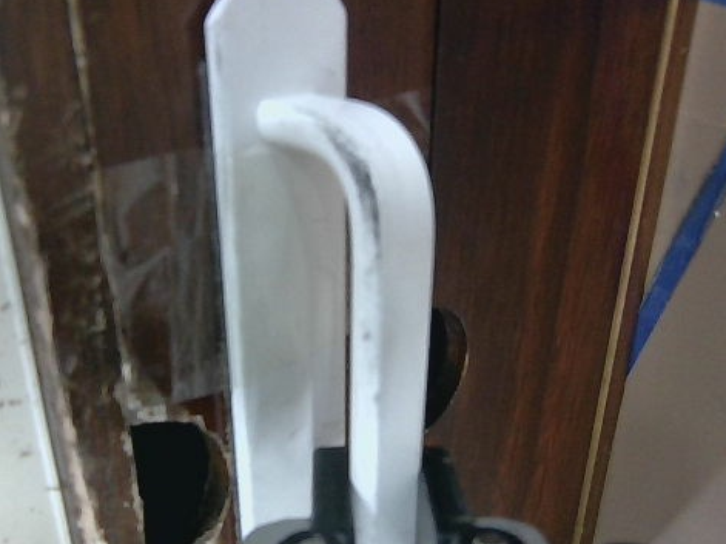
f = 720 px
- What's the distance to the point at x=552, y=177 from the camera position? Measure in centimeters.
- About 20 cm.
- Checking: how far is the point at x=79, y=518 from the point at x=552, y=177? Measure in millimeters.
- About 147 mm.
